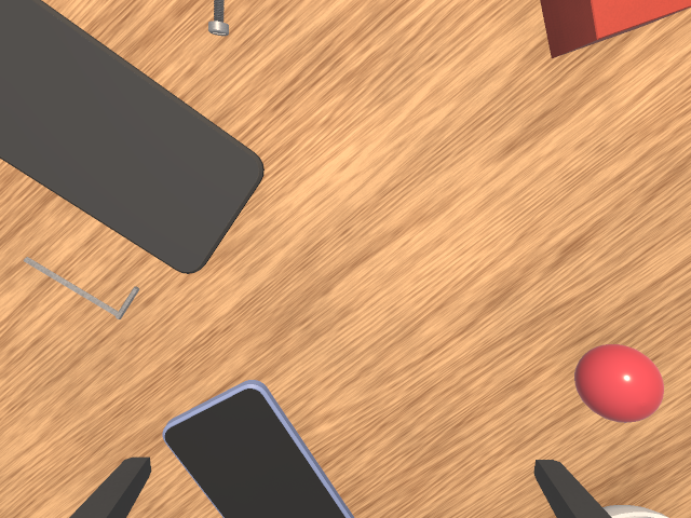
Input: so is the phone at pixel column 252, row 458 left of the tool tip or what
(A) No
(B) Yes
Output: (B) Yes
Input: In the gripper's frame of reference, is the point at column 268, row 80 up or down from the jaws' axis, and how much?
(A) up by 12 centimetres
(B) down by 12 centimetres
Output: (A) up by 12 centimetres
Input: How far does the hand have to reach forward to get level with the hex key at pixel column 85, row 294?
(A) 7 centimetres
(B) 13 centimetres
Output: (B) 13 centimetres
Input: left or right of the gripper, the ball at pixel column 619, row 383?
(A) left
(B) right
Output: (B) right
